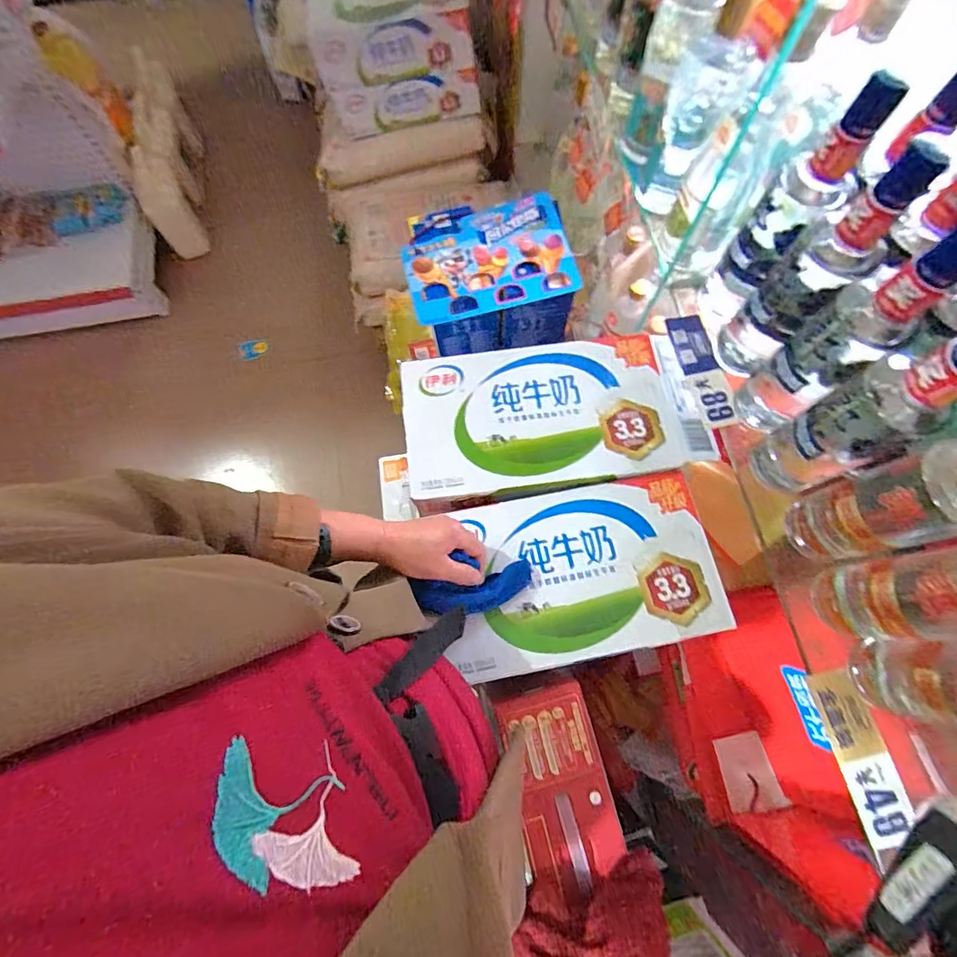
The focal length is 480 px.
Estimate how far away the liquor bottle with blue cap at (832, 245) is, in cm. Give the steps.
Edge pixels: (721, 365), (946, 152)
True size ≈ 29.6 cm
Apparent size = √((946 − 721)² + (365 − 152)²) = 310 px
Distance from the camera = focal length × true size / apparent size = 480 × 29.6 / 310 = 45.8 cm
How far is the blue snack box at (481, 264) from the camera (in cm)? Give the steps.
Edge pixels: (409, 296), (577, 263)
True size ≈ 33.9 cm
Apparent size = √((577 − 409)² + (296 − 263)²) = 171 px
Distance from the camera = focal length × true size / apparent size = 480 × 33.9 / 171 = 95.2 cm
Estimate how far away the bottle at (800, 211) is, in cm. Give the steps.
Edge pixels: (905, 82), (699, 311)
True size ≈ 30.7 cm
Apparent size = √((905 − 699)² + (311 − 82)²) = 308 px
Distance from the camera = focal length × true size / apparent size = 480 × 30.7 / 308 = 47.8 cm
